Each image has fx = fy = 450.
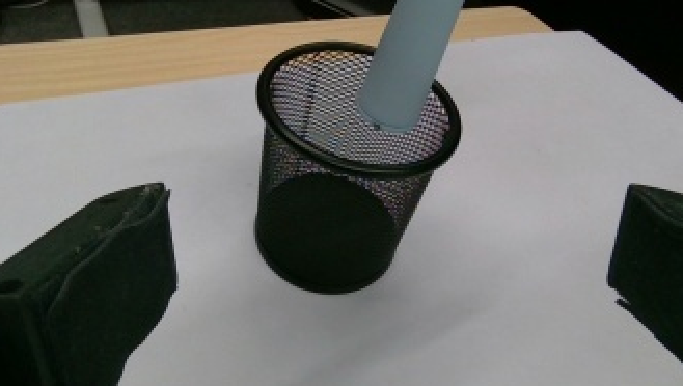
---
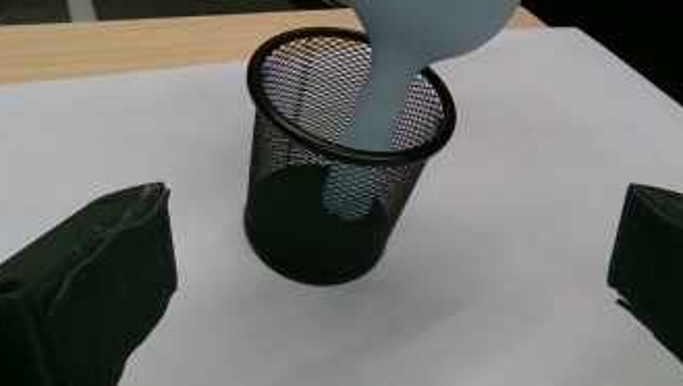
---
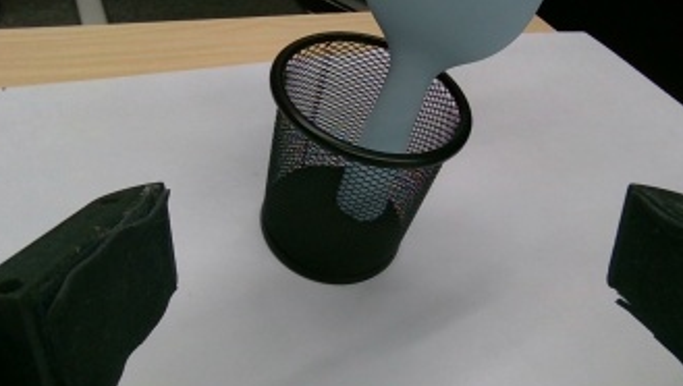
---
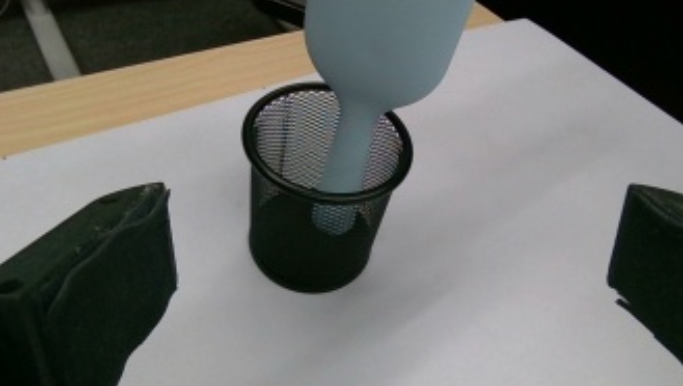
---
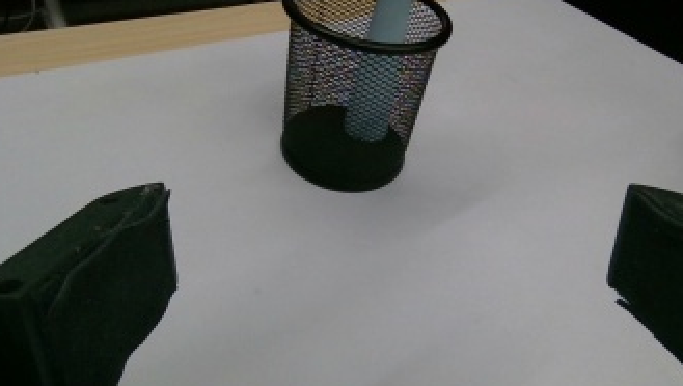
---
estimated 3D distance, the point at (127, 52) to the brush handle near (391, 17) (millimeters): 252
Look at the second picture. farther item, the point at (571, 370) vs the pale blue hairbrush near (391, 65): point at (571, 370)
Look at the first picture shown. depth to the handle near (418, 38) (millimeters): 172
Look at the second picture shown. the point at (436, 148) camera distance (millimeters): 179
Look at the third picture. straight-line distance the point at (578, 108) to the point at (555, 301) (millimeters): 234
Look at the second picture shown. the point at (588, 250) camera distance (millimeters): 298
